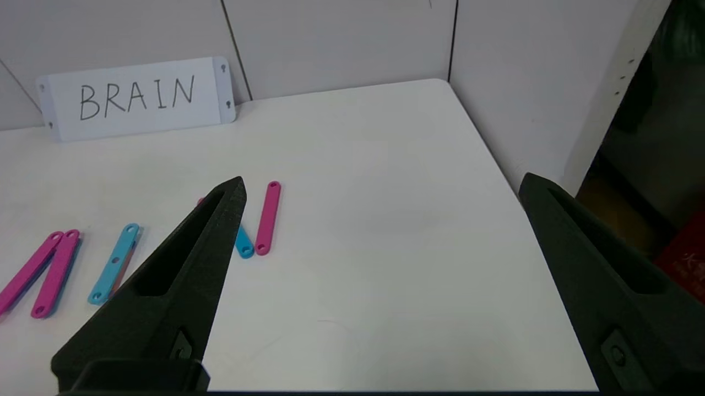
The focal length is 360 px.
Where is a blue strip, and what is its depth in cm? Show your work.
Location: (118, 253)
Endpoints: (94, 304), (136, 223)
Apparent span = sqrt((136 - 94)^2 + (304 - 223)^2) = 91 px
Physical span ≈ 11.5 cm
Distance from the camera = focal length * physical span / apparent span = 360 * 11.5 / 91 = 45.5 cm
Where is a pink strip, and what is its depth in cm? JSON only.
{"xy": [262, 245], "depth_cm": 44.2}
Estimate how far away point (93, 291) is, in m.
0.406
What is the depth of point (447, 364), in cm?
33.0
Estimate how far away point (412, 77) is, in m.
0.710
